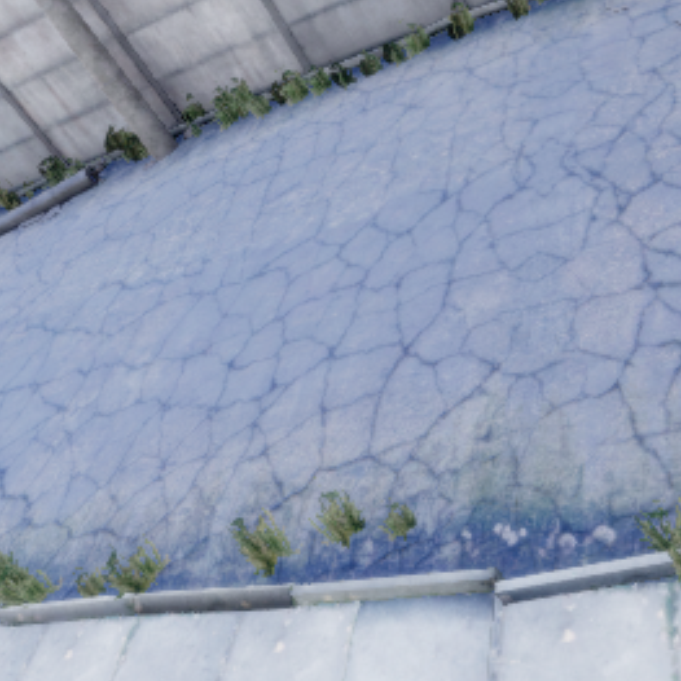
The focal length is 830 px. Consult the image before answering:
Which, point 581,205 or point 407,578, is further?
point 581,205

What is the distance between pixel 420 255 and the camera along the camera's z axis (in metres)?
8.19

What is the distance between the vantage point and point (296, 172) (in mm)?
11115

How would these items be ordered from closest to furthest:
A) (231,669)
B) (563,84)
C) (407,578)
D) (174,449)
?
(407,578) < (231,669) < (174,449) < (563,84)

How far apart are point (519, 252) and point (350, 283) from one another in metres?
1.87

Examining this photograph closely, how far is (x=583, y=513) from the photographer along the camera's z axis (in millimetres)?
5289

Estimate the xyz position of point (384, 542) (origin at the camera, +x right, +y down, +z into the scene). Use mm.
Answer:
(326, 1353, 5996)

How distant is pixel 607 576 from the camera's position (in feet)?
15.8

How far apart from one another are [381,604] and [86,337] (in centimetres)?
646

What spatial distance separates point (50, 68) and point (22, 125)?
1.68m

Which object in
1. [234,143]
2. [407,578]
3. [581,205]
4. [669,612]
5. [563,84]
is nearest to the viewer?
[669,612]

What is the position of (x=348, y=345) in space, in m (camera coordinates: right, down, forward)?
(0.09, 0.00, 7.79)

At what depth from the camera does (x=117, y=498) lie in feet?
26.3

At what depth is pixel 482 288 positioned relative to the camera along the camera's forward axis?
24.0 ft

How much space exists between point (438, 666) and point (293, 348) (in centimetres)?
375

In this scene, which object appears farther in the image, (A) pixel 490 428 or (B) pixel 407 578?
(A) pixel 490 428

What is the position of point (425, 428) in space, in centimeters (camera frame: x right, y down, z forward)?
(68, 64, 653)

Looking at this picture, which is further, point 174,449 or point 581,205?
point 174,449

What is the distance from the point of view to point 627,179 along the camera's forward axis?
7295 millimetres

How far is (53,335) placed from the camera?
11353 millimetres

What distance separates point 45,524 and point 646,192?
634cm

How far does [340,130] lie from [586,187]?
15.5 feet

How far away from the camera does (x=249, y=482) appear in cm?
719
